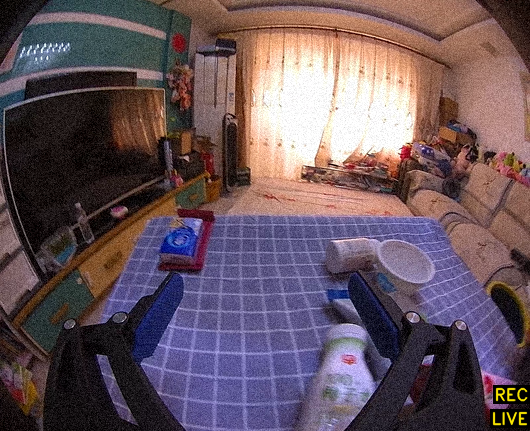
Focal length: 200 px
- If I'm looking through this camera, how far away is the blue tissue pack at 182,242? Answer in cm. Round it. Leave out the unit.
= 28
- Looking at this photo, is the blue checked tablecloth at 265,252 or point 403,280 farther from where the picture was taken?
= blue checked tablecloth at 265,252
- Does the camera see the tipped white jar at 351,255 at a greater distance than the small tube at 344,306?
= Yes.
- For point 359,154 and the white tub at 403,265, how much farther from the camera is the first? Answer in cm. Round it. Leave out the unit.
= 221
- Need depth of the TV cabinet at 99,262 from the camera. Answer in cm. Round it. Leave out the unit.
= 87
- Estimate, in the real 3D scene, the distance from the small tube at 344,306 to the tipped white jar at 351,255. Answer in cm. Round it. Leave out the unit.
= 8
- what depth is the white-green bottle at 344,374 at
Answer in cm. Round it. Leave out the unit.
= 11
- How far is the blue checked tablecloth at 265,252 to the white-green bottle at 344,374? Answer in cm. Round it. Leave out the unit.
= 22
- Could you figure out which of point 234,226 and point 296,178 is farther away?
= point 296,178
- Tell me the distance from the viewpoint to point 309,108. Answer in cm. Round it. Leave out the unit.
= 233
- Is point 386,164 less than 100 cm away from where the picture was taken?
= No.
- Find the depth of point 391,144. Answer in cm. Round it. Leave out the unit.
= 225
